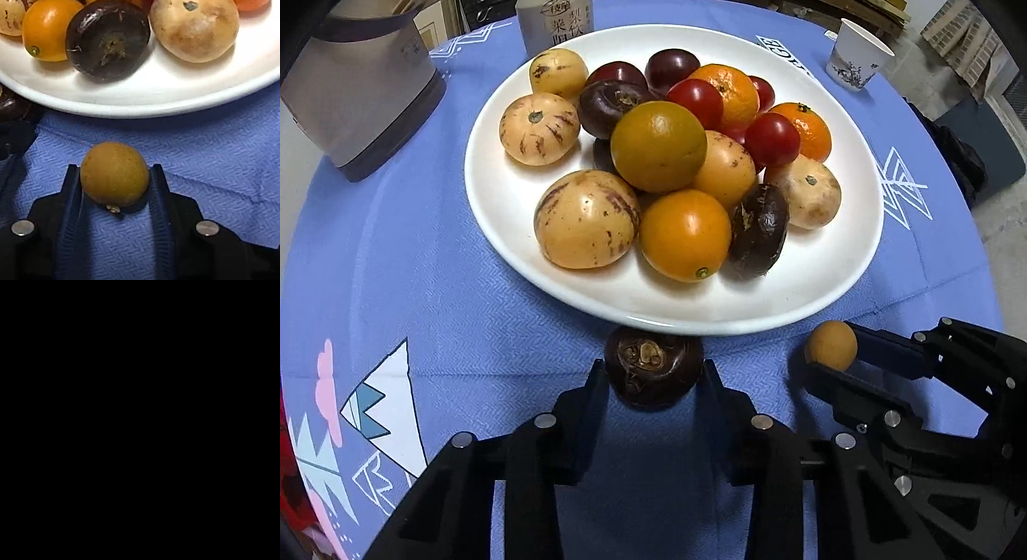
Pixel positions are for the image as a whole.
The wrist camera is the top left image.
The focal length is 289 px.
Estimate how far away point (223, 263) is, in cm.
6.1
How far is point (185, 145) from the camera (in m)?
0.14
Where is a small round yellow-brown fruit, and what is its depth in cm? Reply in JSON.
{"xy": [115, 176], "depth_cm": 10.7}
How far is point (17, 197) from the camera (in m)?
0.15
